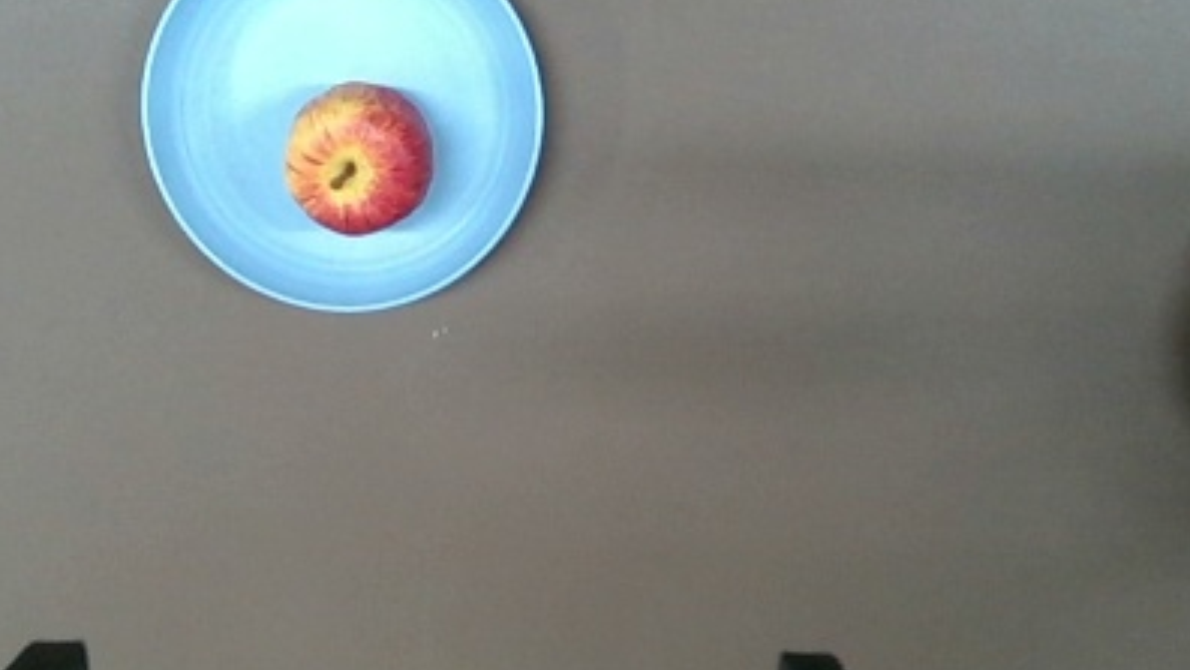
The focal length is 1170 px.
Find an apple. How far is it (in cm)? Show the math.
Position in the image: (362, 139)
Edges: (359, 82), (359, 232)
Apparent span = 232 − 82 = 150 px
Real span ≈ 7.1 cm
Depth = focal length × real span / apparent span = 1170 × 7.1 / 150 = 55.4 cm
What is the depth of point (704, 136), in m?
0.606
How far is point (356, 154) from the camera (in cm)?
54.4
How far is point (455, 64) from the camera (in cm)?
58.7
